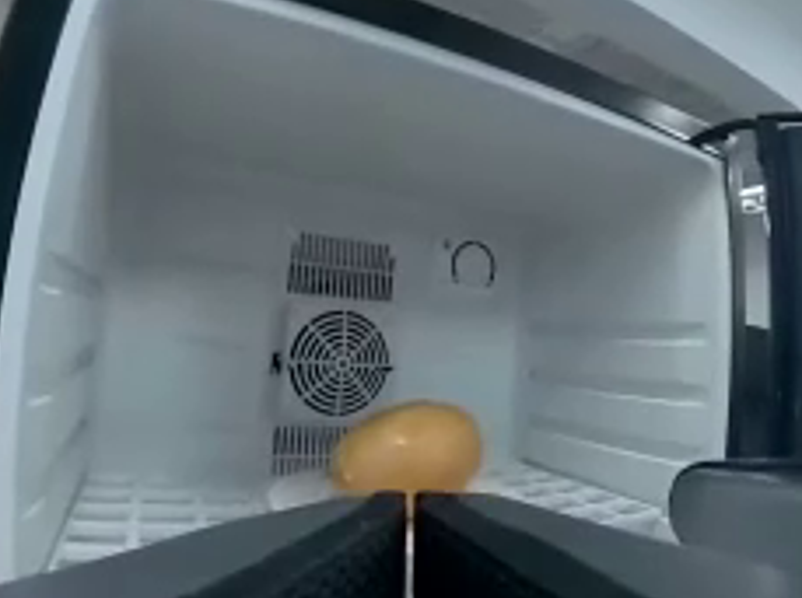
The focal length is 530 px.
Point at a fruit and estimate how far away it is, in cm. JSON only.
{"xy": [404, 449], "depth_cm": 27.4}
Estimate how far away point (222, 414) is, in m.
0.366
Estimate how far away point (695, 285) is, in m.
0.328
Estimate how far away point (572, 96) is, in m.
0.275
